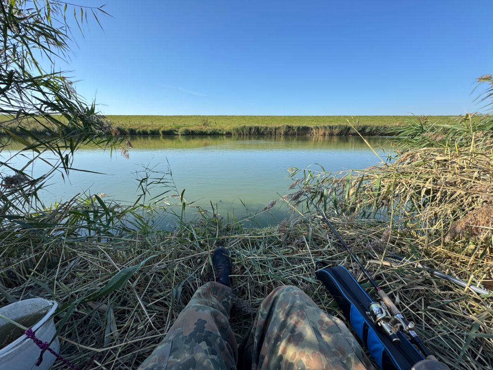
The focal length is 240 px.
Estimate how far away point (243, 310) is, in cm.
113.8
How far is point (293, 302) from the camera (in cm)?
95.6
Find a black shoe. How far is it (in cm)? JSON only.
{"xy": [221, 266], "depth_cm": 130.4}
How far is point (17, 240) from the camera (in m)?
1.272
